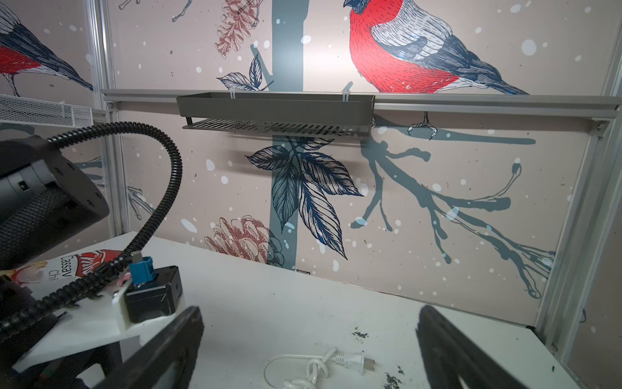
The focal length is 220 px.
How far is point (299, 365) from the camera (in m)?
0.338
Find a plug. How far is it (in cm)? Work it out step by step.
Position in the image: (353, 361)
Opposite edges: (338, 353), (373, 368)
Size in the image = sqrt((373 - 338)^2 + (368 - 353)^2) = 38 px
Real size ≈ 5.8 cm
Depth = focal length * real size / size in the image = 220 * 5.8 / 38 = 33.6 cm
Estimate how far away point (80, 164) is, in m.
0.654
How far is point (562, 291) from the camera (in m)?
0.433
